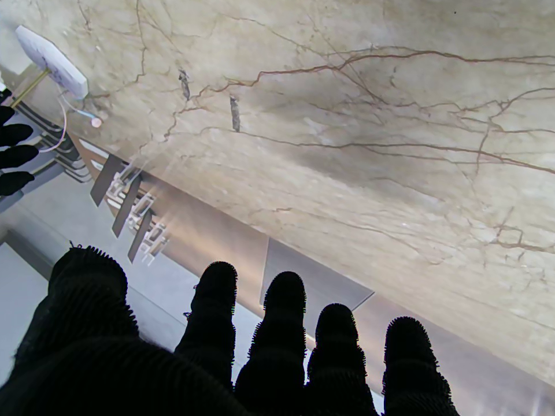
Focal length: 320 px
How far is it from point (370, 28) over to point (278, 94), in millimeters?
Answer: 87 mm
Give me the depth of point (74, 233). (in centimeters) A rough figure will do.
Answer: 71 cm
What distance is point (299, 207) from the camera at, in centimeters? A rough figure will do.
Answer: 38 cm
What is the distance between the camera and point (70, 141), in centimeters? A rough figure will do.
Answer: 87 cm
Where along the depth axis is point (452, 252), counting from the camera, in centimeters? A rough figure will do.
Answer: 28 cm
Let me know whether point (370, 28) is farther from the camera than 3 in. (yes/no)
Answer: yes
